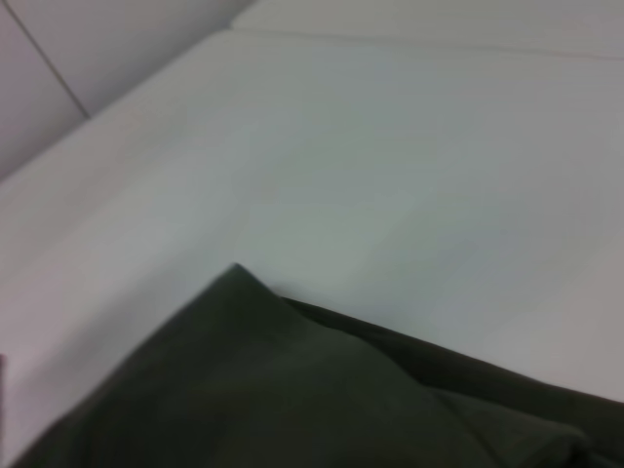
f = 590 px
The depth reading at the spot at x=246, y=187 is 454mm.
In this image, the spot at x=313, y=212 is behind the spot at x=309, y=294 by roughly 58mm.
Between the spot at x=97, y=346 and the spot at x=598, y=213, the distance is 302mm.
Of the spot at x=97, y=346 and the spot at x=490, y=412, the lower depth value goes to the spot at x=490, y=412.
